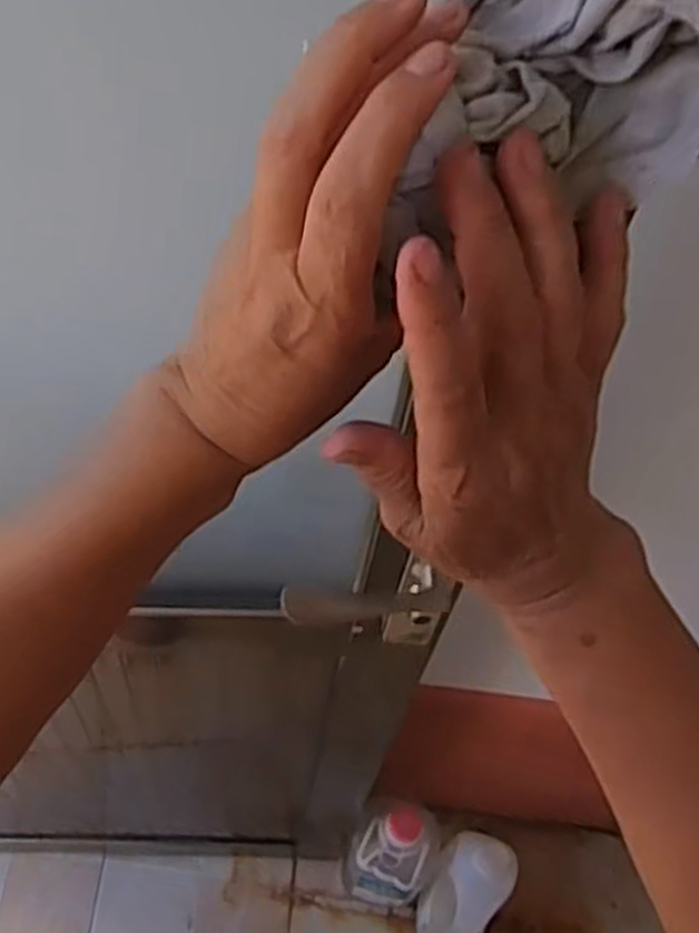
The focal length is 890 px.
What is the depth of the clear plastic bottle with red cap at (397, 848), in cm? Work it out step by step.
Endpoints: (393, 800), (393, 909)
Physical size ≈ 15.8 cm
Size in the image = 909 − 800 = 109 px
Distance = focal length × physical size ÷ size in the image = 890 × 15.8 ÷ 109 = 129.0 cm
